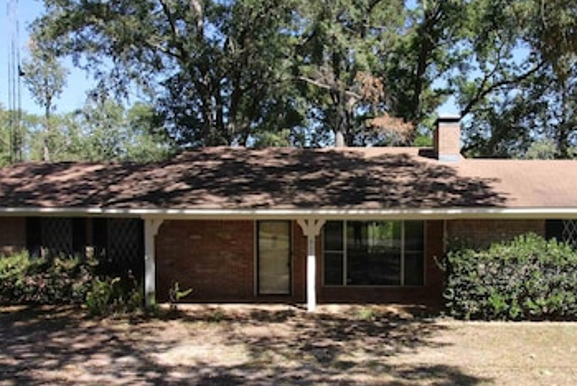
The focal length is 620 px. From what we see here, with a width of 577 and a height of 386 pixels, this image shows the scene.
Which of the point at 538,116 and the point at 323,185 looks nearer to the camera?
the point at 323,185

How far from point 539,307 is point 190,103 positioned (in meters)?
17.2

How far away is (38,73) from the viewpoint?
53.0 m

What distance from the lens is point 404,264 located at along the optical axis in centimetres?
1404

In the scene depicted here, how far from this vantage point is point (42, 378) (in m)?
7.58

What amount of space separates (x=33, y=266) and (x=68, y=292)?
0.90 m

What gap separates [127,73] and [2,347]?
1503 centimetres

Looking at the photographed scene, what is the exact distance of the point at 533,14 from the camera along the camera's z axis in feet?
67.0

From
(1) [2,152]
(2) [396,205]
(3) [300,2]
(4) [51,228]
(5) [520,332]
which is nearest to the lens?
(5) [520,332]

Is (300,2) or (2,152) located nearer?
(300,2)

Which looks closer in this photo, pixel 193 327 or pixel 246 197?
pixel 193 327

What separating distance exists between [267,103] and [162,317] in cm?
1397

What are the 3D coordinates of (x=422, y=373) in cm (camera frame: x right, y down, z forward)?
(167, 224, 739)

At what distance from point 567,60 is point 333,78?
1321cm

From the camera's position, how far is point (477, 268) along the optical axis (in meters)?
11.2

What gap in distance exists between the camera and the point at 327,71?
23.2 m

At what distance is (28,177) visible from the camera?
643 inches

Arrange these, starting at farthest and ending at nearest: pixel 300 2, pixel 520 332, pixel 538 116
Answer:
pixel 538 116 → pixel 300 2 → pixel 520 332

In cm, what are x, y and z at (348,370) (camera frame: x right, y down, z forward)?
(76, 226, 768)

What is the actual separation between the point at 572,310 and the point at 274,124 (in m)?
16.5

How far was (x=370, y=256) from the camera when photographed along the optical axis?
14.1 m

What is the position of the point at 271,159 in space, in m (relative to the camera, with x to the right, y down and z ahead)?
(-0.41, -0.85, 16.44)

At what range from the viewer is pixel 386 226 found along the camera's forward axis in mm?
14051
